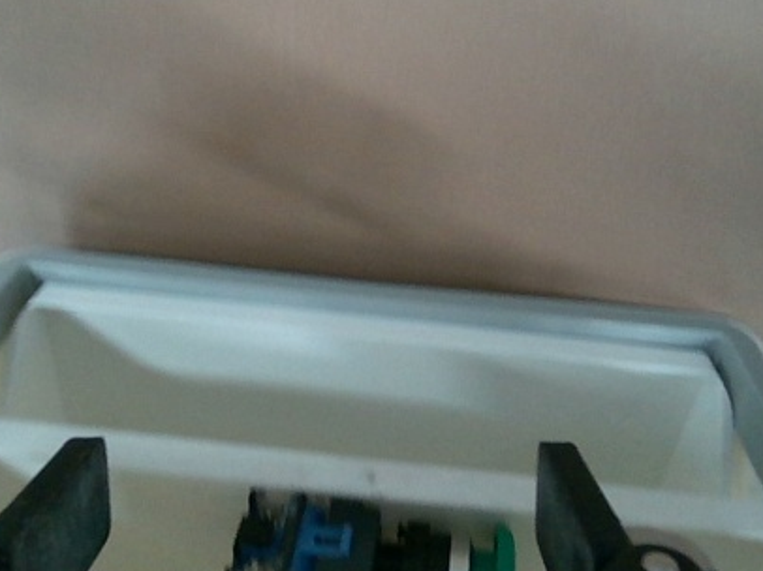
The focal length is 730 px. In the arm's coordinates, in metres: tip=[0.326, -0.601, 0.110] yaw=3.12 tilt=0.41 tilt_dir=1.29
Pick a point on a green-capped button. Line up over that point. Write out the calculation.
Green-capped button: at (382, 558)
Where the gripper would land: (373, 226)
Gap right in the image ≈ 0.011 m
Gap up in the image ≈ -0.045 m
Image right, in the arm's axes = (cos(yaw), sin(yaw)) = (cos(3.12), sin(3.12)) = (-1.000, 0.022)
Image up, in the arm's axes = (-sin(yaw), cos(yaw)) = (-0.022, -1.000)
Move = gap right * image right + gap up * image up = 0.011 * (-1.000, 0.022) + (-0.045) * (-0.022, -1.000) = (-0.010, 0.045) m
Target = tip + move = (0.326, -0.601) + (-0.010, 0.045) = (0.316, -0.556) m
Length of the move = sqrt((-0.010)^2 + 0.045^2) = 0.046 m
Already lined up (within 0.02 m)? 0.046 >= 0.02, so no
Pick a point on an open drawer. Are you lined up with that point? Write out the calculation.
Open drawer: at (363, 295)
Where the gripper would land: (373, 226)
Gap right in the image ≈ -0.004 m
Gap up in the image ≈ -0.022 m
Image right, in the arm's axes = (cos(yaw), sin(yaw)) = (cos(3.12), sin(3.12)) = (-1.000, 0.022)
Image up, in the arm's axes = (-sin(yaw), cos(yaw)) = (-0.022, -1.000)
Move = gap right * image right + gap up * image up = -0.004 * (-1.000, 0.022) + (-0.022) * (-0.022, -1.000) = (0.004, 0.022) m
Target = tip + move = (0.326, -0.601) + (0.004, 0.022) = (0.330, -0.579) m
Length of the move = sqrt(0.004^2 + 0.022^2) = 0.022 m
Lined up (within 0.02 m)? 0.022 >= 0.02, so no
